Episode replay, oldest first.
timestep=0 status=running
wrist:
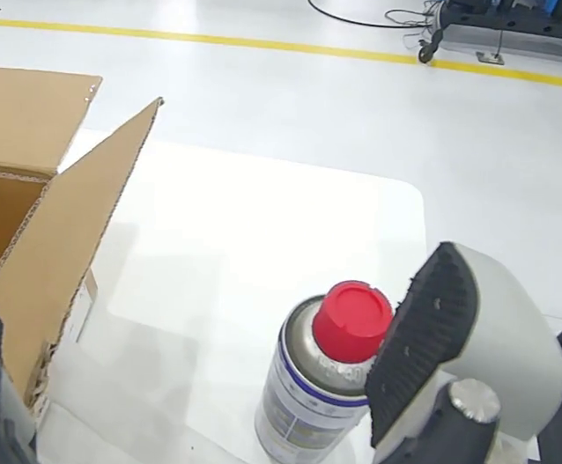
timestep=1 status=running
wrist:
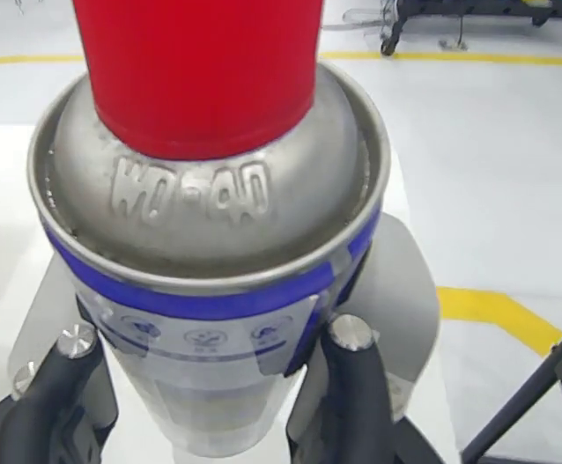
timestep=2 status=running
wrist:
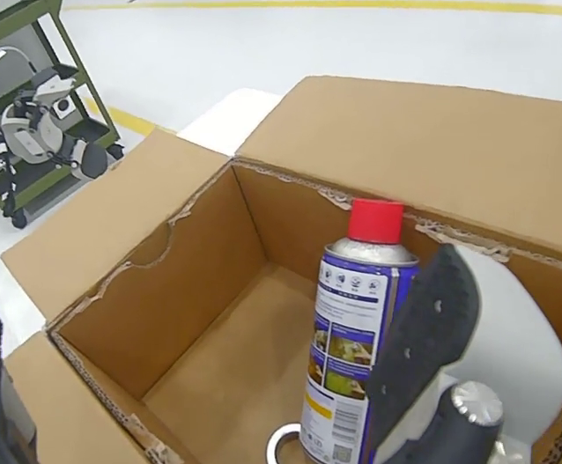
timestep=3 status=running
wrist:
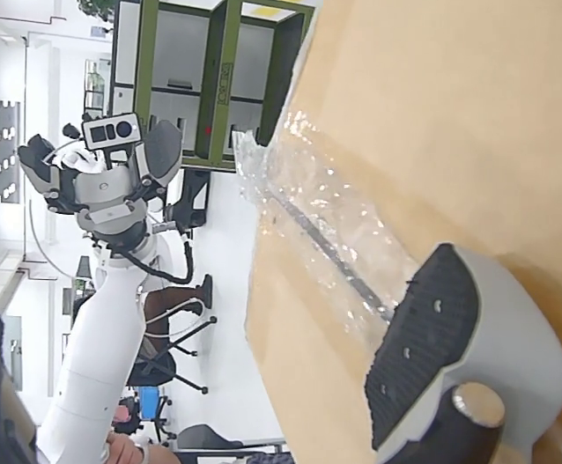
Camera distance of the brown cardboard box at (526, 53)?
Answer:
0.103 meters
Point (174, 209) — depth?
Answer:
3.188 meters
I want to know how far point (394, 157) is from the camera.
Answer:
0.145 meters
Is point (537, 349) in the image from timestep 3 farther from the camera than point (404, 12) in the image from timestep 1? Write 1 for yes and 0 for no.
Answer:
0
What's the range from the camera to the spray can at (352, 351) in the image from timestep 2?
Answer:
0.296 meters
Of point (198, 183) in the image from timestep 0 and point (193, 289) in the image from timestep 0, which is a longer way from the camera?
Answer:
Point (198, 183) in the image from timestep 0
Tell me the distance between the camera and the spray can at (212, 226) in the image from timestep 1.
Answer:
0.062 meters
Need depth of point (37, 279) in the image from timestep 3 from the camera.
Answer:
5.464 meters
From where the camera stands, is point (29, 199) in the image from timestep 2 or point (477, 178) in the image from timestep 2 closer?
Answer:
Point (477, 178) in the image from timestep 2
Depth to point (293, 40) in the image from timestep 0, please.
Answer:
2.193 meters
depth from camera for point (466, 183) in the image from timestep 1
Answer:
1.355 meters
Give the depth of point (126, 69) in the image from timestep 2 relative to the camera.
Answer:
2.908 meters
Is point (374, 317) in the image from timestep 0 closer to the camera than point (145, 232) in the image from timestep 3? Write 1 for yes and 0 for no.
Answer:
1
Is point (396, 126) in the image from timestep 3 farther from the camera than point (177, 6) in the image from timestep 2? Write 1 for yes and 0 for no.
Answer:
0
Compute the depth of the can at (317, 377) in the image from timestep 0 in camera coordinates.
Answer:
0.222 meters
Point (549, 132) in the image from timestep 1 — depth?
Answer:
1.586 meters
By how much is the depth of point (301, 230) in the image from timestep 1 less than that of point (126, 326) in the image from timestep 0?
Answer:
0.325 meters
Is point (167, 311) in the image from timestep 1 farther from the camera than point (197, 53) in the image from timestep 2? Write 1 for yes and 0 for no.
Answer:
0
